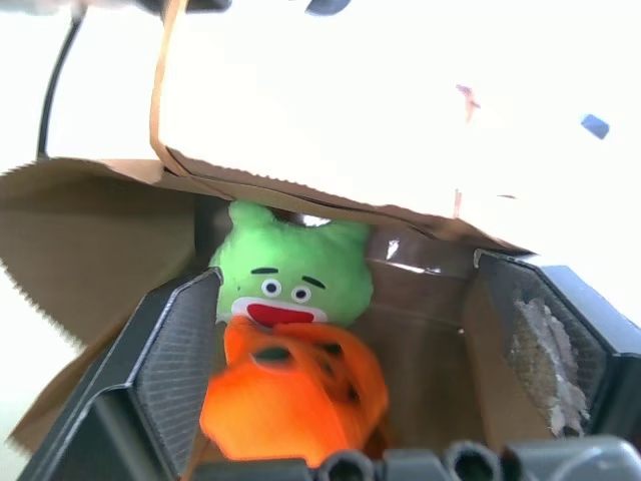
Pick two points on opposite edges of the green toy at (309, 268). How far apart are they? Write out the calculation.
Physical size: about 8.6 cm
Endpoints: (211, 260), (370, 274)
Size in pixels = sqrt((370 - 211)^2 + (274 - 260)^2) = 160 px
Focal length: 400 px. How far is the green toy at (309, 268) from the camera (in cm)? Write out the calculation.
Depth = focal length * physical size / size in pixels = 400 * 8.6 / 160 = 21.5 cm
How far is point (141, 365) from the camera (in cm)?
6.3
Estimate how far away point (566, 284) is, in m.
0.073
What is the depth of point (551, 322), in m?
0.073
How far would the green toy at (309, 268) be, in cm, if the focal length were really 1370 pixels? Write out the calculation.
Depth = focal length * physical size / size in pixels = 1370 * 8.6 / 160 = 73.6 cm
